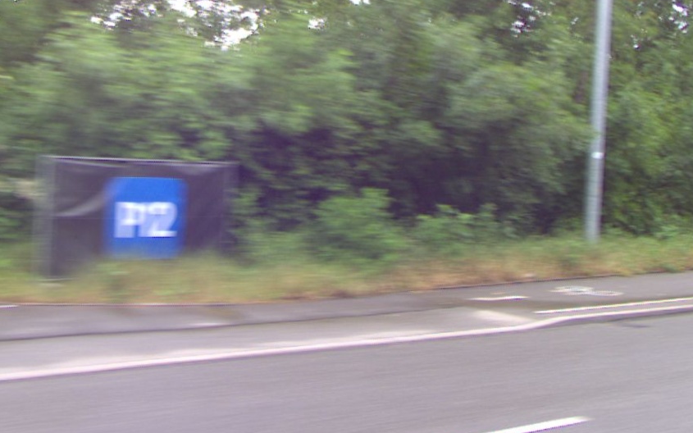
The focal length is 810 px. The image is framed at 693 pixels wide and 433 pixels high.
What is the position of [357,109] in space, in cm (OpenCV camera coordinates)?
(16, -196, 1572)

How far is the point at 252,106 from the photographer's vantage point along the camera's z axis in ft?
46.7

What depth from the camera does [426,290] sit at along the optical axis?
1355 cm

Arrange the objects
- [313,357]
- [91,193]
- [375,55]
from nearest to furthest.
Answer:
[313,357] → [91,193] → [375,55]

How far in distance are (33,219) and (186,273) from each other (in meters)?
2.76

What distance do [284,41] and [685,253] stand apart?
12.3 meters

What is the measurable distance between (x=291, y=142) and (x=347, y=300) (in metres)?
3.93

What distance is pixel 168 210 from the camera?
12888mm

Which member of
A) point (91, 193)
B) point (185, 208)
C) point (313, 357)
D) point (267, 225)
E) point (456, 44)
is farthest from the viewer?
point (456, 44)

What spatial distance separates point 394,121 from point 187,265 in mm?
5894

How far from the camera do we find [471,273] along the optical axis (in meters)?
15.8

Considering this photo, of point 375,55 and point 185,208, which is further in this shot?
point 375,55

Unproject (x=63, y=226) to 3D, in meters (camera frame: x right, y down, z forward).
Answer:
(-4.29, 0.16, 11.76)

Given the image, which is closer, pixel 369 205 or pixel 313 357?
pixel 313 357

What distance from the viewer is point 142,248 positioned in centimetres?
1229

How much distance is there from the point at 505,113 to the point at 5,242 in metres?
9.60

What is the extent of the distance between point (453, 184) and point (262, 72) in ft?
19.7

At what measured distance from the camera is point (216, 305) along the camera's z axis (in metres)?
12.1

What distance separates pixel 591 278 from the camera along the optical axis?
16.7 metres

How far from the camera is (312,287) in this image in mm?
13018

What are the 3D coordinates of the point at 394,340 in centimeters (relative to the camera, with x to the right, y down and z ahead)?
(51, 138, 957)

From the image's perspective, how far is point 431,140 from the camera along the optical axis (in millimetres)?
16548
